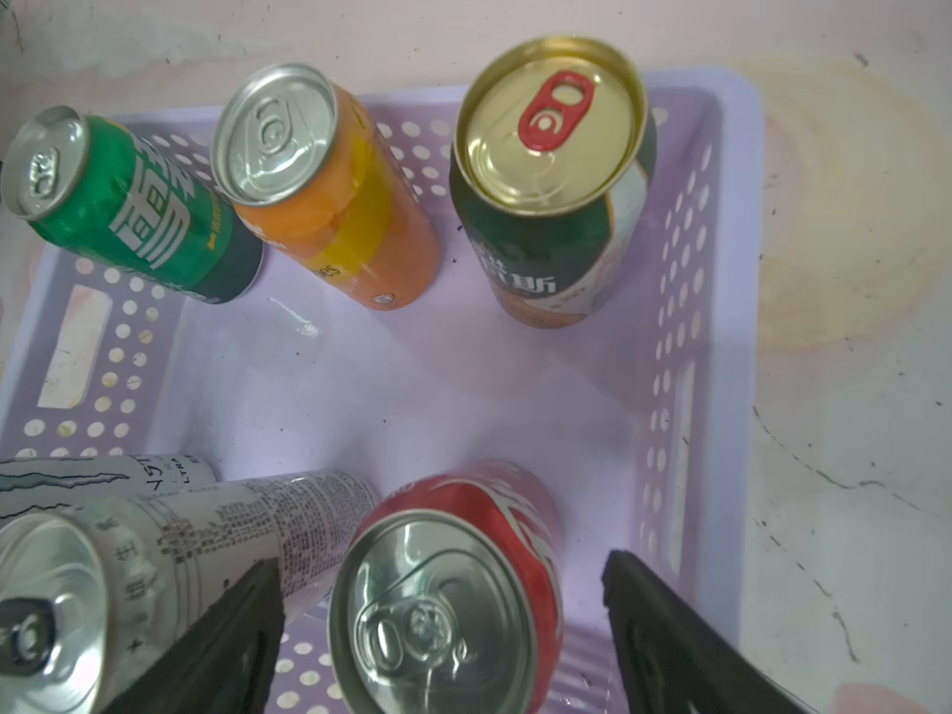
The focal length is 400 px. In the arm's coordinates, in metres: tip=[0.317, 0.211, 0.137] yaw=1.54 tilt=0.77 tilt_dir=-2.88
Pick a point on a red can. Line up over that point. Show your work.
Red can: pixel (450, 594)
Where the gripper would land: (446, 575)
Error right in the picture ≈ 0.001 m
Error up in the picture ≈ -0.004 m
Picture right, in the arm's axes = (cos(yaw), sin(yaw)) = (cos(1.54), sin(1.54)) = (0.031, 1.000)
Picture up, in the arm's axes = (-sin(yaw), cos(yaw)) = (-1.000, 0.031)
Move = error right * picture right + error up * picture up = 0.001 * (0.031, 1.000) + (-0.004) * (-1.000, 0.031) = (0.004, 0.001) m
Goal = tip + move = (0.317, 0.211) + (0.004, 0.001) = (0.321, 0.212) m
Length of the move = sqrt(0.004^2 + 0.001^2) = 0.004 m
Lined up to begin with (within 0.02 m)? 0.004 < 0.02, so yes
